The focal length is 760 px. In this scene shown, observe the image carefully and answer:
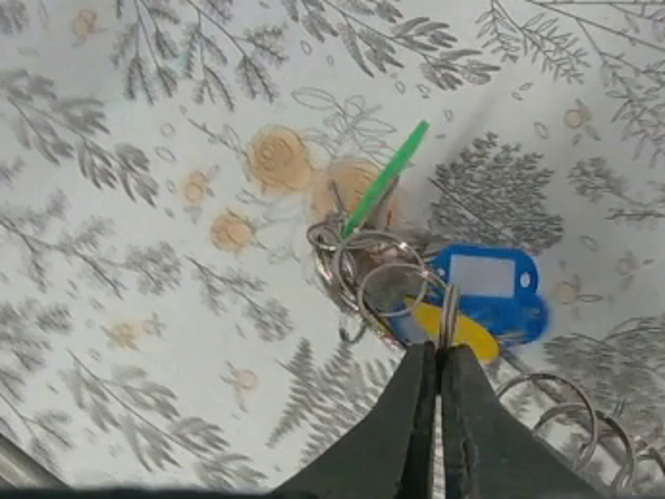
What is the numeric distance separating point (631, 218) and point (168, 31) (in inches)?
8.85

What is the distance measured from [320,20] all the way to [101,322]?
17.0 centimetres

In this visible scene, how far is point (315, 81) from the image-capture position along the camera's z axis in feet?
1.11

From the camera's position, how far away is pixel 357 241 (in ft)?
1.06

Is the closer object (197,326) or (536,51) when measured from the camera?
(536,51)

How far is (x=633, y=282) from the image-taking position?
0.29 metres

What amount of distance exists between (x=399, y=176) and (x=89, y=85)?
0.516ft

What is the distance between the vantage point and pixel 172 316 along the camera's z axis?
0.35 m

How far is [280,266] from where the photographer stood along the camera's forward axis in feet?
1.11

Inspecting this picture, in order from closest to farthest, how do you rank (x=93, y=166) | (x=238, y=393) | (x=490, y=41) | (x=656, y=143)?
1. (x=656, y=143)
2. (x=490, y=41)
3. (x=238, y=393)
4. (x=93, y=166)

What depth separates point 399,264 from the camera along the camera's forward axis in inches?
12.33

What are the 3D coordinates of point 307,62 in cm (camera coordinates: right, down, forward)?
(-1.0, -8.2, 34.0)

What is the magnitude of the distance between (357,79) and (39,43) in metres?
0.16

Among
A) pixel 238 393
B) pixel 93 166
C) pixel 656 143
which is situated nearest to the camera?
pixel 656 143

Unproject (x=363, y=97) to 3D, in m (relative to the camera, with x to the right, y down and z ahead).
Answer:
(0.014, -0.066, 0.331)

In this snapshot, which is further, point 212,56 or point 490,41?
point 212,56

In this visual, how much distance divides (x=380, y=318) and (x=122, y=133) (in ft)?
0.50

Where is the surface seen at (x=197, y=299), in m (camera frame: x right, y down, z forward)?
(-0.059, 0.022, 0.349)

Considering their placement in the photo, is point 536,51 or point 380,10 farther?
point 380,10

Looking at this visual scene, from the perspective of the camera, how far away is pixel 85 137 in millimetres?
373

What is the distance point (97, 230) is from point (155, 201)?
3.2cm

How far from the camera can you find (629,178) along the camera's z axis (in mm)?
292

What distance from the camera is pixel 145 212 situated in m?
0.36
